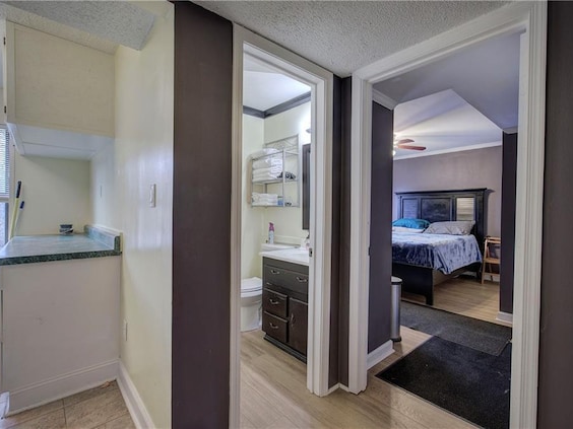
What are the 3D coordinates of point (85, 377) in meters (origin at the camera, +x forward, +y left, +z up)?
(1.96, 1.39, -1.13)

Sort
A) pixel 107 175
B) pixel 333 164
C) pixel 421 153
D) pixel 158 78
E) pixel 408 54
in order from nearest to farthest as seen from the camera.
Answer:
pixel 158 78, pixel 408 54, pixel 333 164, pixel 107 175, pixel 421 153

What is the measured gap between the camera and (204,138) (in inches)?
53.8

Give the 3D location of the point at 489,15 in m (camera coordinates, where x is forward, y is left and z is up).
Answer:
(1.36, -0.96, 0.94)

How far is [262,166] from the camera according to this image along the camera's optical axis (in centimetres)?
329

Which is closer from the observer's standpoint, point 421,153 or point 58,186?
point 58,186

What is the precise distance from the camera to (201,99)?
1.35 metres

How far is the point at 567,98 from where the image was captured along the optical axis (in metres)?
1.16

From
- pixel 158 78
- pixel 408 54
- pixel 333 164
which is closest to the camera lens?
pixel 158 78

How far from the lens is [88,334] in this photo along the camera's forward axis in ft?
6.51

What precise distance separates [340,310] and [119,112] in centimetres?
215

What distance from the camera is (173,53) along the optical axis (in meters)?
1.27

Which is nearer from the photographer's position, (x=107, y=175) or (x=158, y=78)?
(x=158, y=78)

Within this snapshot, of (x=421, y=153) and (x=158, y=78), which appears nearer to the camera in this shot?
(x=158, y=78)

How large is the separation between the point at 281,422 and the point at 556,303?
4.98 feet

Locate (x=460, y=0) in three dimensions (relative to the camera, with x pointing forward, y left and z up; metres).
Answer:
(1.27, -0.77, 0.95)

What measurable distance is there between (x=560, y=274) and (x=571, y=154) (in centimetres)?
49

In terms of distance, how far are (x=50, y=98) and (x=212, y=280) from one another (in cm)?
178

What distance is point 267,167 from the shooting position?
322 centimetres

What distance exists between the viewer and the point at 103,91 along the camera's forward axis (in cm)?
215

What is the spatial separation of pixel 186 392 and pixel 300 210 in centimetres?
210

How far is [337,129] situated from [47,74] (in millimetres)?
2029

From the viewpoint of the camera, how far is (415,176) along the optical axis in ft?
21.5
